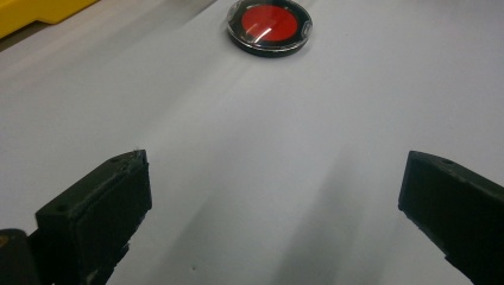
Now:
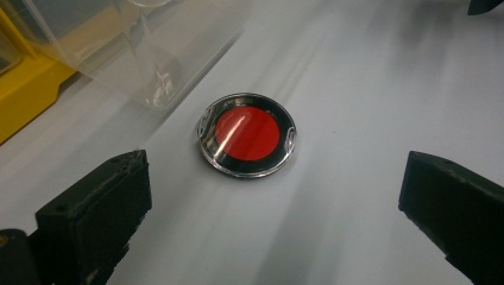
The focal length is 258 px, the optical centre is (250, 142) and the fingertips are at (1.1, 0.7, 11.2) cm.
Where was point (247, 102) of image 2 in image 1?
[268, 2]
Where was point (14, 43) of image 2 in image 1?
out of view
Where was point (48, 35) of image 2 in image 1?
out of view
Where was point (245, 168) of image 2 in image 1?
[265, 44]
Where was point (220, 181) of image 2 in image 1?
[242, 56]
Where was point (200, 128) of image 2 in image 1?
[229, 17]
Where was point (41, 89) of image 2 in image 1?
out of view
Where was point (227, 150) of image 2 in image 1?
[251, 33]
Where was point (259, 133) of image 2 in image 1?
[279, 23]
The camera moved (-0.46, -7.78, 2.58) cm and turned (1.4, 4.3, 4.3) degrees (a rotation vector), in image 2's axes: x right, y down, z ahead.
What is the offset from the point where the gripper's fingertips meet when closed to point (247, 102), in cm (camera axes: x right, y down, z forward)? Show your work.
Match in image 1: (268, 2)
Lens distortion: small
Without the rotation = (268, 2) rotated by (-1.4, -4.3, -4.3) degrees = (238, 10)
Disparity in y = 10 - 102 = -92 px
Pixels from centre = 10 - 142 = -132 px
Depth = (focal length · move down - pixels from centre · move ahead) / disparity = (258 · (-7.78) - (-132) · 2.58) / (-92) = (-2007.24 - (-340.56)) / (-92) = -1666.68 / (-92) = 18.1 cm
Right of the camera = (x - centre x) · depth / focal length = (247 - 250) · 18.1 / 258 = -0.2 cm
Down from the camera = (y - centre y) · depth / focal length = (102 - 142) · 18.1 / 258 = -2.8 cm
Offset = (right, down, depth) - fingertips = (-0.2, -2.8, 18.1) - (1.1, 0.7, 11.2) = (-1.3, -3.5, 6.9) cm
Would the fingertips close on that exact spot? no
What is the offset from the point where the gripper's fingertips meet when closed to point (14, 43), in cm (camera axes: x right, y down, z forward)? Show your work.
Match in image 1: out of view, so can't triangulate
Depth ≈ 15.1 cm
Right of the camera = (x - centre x) · depth / focal length = (14 - 250) · 15.1 / 258 = -13.8 cm
Down from the camera = (y - centre y) · depth / focal length = (43 - 142) · 15.1 / 258 = -5.8 cm
Offset = (right, down, depth) - fingertips = (-13.8, -5.8, 15.1) - (1.1, 0.7, 11.2) = (-14.9, -6.5, 3.9) cm
Would the fingertips close on that exact spot? no
